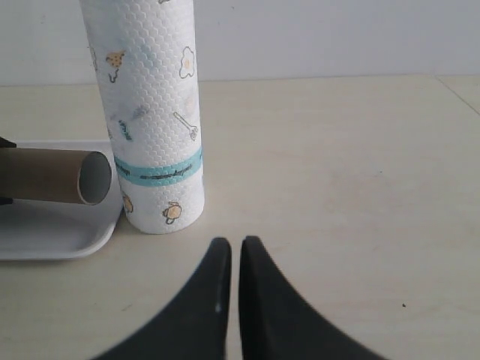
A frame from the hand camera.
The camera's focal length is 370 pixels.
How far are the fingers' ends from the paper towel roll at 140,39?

199 millimetres

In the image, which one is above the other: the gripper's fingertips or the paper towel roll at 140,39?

the paper towel roll at 140,39

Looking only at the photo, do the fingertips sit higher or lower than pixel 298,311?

higher

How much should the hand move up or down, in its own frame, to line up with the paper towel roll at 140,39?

up: 63 millimetres

